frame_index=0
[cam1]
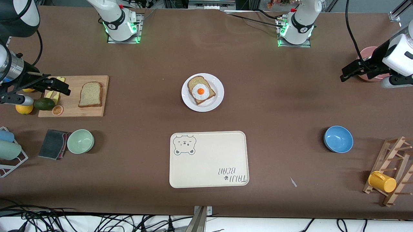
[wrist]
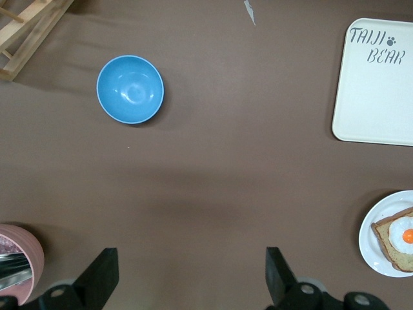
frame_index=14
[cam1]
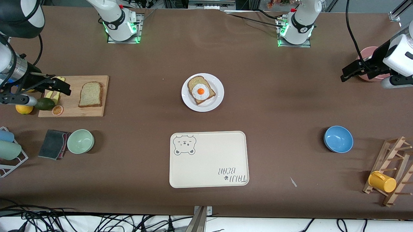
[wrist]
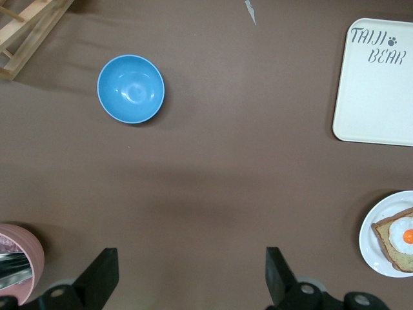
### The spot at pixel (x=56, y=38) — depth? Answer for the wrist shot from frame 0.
About 20.8 in

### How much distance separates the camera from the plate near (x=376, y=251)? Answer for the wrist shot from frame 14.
About 24.0 in

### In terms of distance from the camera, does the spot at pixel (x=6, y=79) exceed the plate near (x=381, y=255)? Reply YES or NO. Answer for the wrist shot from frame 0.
NO

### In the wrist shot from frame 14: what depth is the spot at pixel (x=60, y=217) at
About 23.3 in

